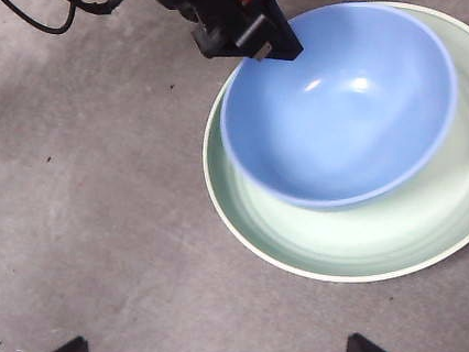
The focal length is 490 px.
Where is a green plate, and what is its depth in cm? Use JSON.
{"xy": [406, 234], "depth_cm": 31.2}
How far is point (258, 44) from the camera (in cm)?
30.0
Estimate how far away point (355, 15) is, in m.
0.311
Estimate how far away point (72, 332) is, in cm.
36.7
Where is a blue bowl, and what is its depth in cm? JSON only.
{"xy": [339, 102], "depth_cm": 36.1}
